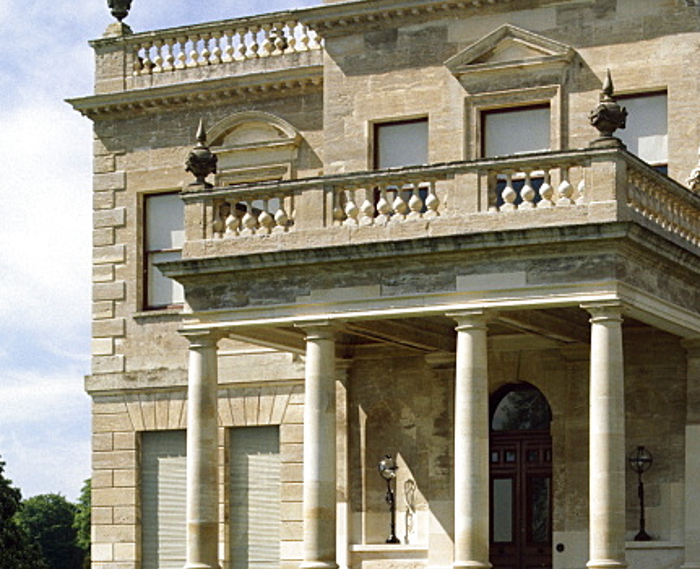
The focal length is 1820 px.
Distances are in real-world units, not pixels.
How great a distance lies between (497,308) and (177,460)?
1322 cm

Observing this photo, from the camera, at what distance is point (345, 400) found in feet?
109

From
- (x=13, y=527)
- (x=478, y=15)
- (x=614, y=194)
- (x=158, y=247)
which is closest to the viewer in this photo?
(x=614, y=194)

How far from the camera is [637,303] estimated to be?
26.7m

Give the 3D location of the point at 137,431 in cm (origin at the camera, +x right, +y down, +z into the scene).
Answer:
(-446, 308, 3927)

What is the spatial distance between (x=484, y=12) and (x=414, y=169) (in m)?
5.21

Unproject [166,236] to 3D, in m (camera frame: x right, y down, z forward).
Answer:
(-3.92, -1.04, 39.63)

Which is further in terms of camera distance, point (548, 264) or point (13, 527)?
point (13, 527)

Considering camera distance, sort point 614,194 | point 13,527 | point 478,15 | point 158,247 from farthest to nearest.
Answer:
1. point 13,527
2. point 158,247
3. point 478,15
4. point 614,194

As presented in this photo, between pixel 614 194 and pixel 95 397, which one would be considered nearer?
pixel 614 194

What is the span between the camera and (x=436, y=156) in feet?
107

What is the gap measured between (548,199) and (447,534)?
23.8 feet

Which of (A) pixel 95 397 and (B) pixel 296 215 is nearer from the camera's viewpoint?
(B) pixel 296 215

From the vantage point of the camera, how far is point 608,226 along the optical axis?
26099 millimetres

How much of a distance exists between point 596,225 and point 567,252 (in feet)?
2.63

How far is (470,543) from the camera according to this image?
27620mm

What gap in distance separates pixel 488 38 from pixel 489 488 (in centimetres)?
806

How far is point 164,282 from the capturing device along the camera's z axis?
39395mm

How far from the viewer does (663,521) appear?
97.6 ft

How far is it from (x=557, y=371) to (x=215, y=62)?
38.9 ft

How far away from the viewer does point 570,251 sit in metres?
26.7

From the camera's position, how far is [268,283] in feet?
96.9

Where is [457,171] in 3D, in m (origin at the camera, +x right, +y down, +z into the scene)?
(1.66, -1.75, 28.18)
